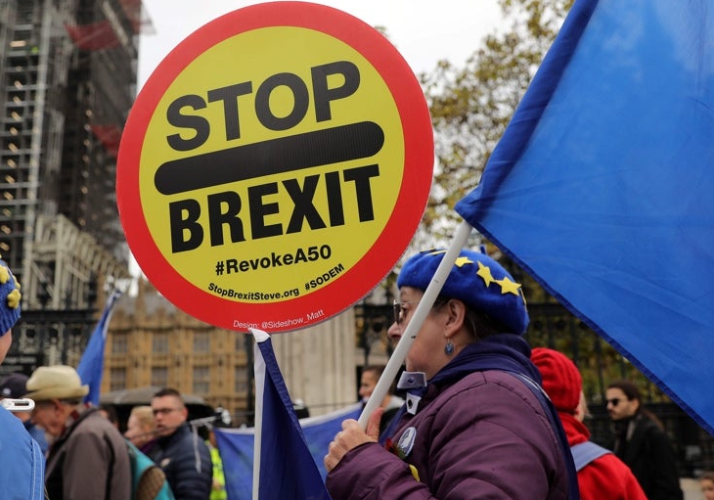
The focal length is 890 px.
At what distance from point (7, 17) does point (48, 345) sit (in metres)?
58.0

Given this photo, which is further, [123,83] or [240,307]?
[123,83]

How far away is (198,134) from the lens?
2.37 meters

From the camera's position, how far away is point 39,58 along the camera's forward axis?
6502cm

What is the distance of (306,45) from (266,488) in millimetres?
1125

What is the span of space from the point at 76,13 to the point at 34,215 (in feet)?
59.0

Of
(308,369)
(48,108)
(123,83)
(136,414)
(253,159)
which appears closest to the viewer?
(253,159)

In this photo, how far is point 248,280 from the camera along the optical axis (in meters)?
2.24

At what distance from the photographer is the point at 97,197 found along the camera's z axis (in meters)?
72.3

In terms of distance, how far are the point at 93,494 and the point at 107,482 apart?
166 mm

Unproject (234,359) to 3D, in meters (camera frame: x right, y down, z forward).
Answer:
(-10.97, 9.77, 79.40)

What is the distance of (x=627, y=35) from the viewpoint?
252 cm

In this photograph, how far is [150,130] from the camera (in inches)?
94.8

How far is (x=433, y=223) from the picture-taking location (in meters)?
17.9

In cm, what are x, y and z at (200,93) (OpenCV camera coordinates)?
(-43, -43, 240)

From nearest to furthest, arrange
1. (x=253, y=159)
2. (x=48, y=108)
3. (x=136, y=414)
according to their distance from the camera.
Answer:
1. (x=253, y=159)
2. (x=136, y=414)
3. (x=48, y=108)

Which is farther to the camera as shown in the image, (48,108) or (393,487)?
(48,108)

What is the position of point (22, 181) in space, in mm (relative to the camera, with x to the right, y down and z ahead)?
(-24504, -5002, 63916)

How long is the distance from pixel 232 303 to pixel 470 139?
55.1 feet

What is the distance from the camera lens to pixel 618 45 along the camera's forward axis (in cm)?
252

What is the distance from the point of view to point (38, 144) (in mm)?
63748

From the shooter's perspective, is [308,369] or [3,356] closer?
[3,356]

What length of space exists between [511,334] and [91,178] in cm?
7230
